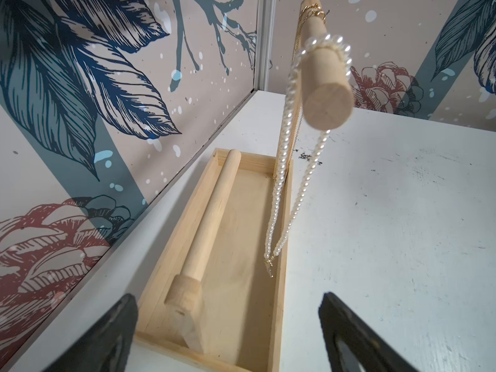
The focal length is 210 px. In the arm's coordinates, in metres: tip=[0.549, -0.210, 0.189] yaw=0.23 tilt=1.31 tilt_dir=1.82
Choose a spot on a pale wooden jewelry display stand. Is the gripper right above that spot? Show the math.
Pale wooden jewelry display stand: at (211, 298)
Going straight down, the gripper lands: below the picture
Gap right in the picture ≈ -0.029 m
Gap up in the picture ≈ 0.064 m
Picture right, in the arm's axes = (cos(yaw), sin(yaw)) = (cos(0.23), sin(0.23)) = (0.974, 0.228)
Picture up, in the arm's axes = (-sin(yaw), cos(yaw)) = (-0.228, 0.974)
Move = gap right * picture right + gap up * picture up = -0.029 * (0.974, 0.228) + 0.064 * (-0.228, 0.974) = (-0.043, 0.056) m
New position = tip + move = (0.549, -0.210) + (-0.043, 0.056) = (0.506, -0.154) m
Length of the move = sqrt((-0.043)^2 + 0.056^2) = 0.071 m
Lined up (within 0.02 m)? 0.071 >= 0.02, so no
